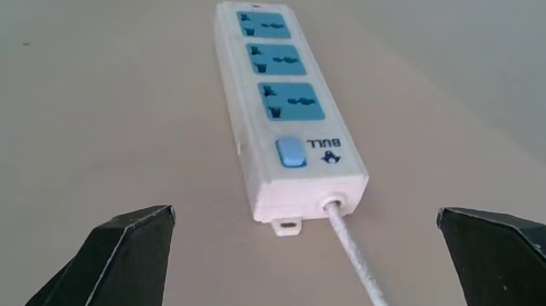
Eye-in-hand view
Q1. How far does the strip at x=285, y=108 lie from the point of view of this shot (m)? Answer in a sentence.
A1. The camera sees the strip at x=285, y=108 at a depth of 0.230 m.

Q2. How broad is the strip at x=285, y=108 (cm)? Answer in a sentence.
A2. In reality, the strip at x=285, y=108 is 5.9 cm wide.

